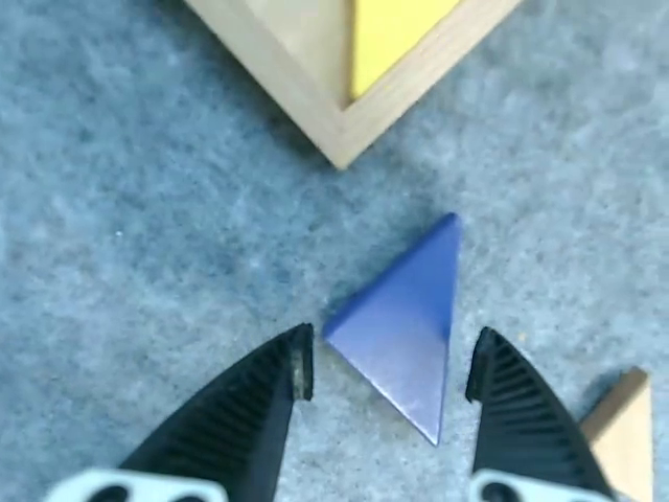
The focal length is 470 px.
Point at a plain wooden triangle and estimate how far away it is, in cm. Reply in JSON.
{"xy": [617, 429], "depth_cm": 13.9}
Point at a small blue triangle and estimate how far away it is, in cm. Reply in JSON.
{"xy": [391, 332], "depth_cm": 12.7}
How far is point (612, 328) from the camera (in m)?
0.142
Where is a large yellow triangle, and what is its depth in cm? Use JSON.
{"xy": [389, 26], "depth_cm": 10.8}
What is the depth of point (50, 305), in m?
0.122
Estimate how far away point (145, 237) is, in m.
0.121
